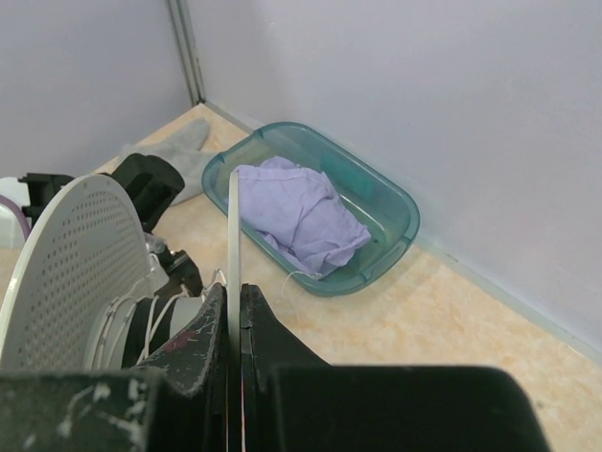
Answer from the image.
Measured in 3D, the distance from the grey cloth located at (x=175, y=149) to the perforated flange located at (x=82, y=263) is 770 millimetres.
The estimated width of the purple cloth located at (x=291, y=206) is 155 millimetres.
In camera coordinates, the purple cloth located at (x=291, y=206) has a depth of 692 millimetres.
The depth of the perforated flange is 163 millimetres.
